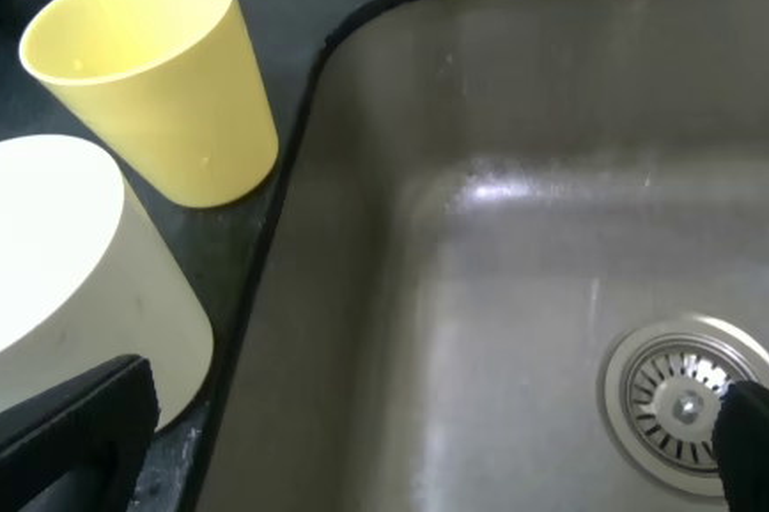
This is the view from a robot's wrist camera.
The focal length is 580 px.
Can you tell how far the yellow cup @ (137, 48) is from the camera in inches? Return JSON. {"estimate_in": 9.6}
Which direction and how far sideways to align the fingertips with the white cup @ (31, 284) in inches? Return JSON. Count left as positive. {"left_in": 3.9}
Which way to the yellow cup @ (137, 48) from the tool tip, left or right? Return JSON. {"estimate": "left"}
